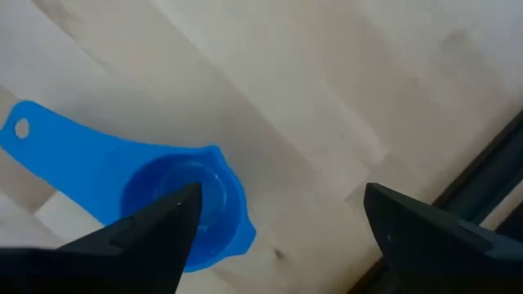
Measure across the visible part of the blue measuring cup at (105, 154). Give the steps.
Actual size ≈ 13.8 cm
Opposite edges: (18, 104), (253, 238)
Size in the image = √((253 - 18)² + (238 - 104)²) = 271 px
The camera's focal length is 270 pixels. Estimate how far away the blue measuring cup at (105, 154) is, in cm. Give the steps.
Depth = focal length × actual size / size in the image = 270 × 13.8 / 271 = 13.7 cm
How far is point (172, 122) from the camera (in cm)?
16.2
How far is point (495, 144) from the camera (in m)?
0.187
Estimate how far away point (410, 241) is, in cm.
7.5
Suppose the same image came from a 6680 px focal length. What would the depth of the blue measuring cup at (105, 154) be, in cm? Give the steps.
Depth = focal length × actual size / size in the image = 6680 × 13.8 / 271 = 340.2 cm
